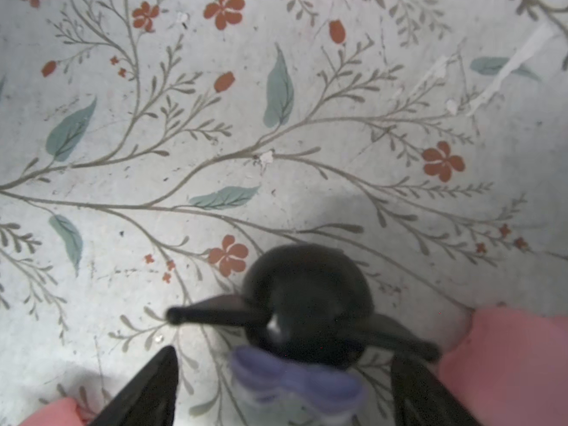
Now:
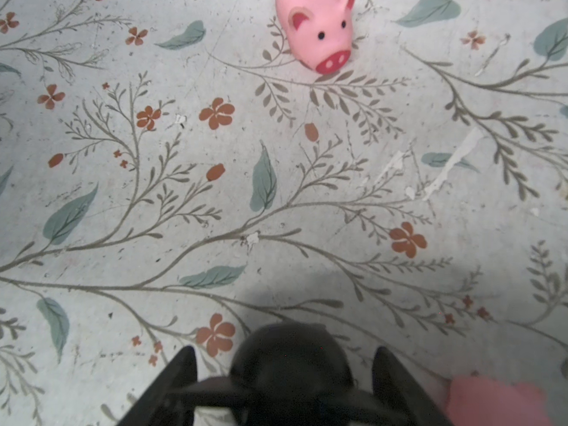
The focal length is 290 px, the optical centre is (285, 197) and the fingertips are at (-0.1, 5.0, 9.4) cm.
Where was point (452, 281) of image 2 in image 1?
[489, 208]
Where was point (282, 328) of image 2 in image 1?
[296, 250]
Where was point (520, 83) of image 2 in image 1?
out of view
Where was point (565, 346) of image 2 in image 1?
out of view
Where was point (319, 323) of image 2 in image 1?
[337, 247]
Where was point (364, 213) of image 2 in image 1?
[394, 130]
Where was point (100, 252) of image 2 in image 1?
[106, 169]
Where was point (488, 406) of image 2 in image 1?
[517, 337]
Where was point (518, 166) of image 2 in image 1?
out of view
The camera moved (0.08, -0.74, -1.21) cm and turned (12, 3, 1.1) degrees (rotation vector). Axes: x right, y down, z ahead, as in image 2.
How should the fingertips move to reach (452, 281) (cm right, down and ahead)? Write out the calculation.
Same point in image 1: (489, 208)
Lens distortion: small
With the camera's turn undone = (489, 208) rotated by (-12, -3, -1.1) degrees = (473, 265)
Disparity in x = 473 − 452 = 21 px
Pixels from centre = 473 − 285 = 188 px
Depth = (focal length × move right − pixels from centre × move ahead) / disparity = (290 × 0.08 − 188 × (-1.21)) / 21 = (23.2 − (-227.48)) / 21 = 250.68 / 21 = 11.9 cm
Right of the camera ≈ 6.9 cm
Down from the camera ≈ 3.3 cm
From the fingertips = (right, down, depth) − fingertips = (6.9, 3.3, 11.9) − (-0.1, 5.0, 9.4) = (7.0, -1.7, 2.5) cm
Would the fingertips close on that exact spot? no
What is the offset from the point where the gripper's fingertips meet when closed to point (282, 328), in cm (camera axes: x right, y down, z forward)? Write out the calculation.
Same point in image 1: (296, 250)
Lens distortion: small, but non-square pixels can throw off triangulation
Estimated depth ≈ 8.6 cm
Right of the camera ≈ -0.1 cm
Down from the camera ≈ 3.6 cm
From the fingertips = (right, down, depth) − fingertips = (-0.1, 3.6, 8.6) − (-0.1, 5.0, 9.4) = (0.0, -1.4, -0.8) cm
Would the fingertips close on that exact spot? maybe
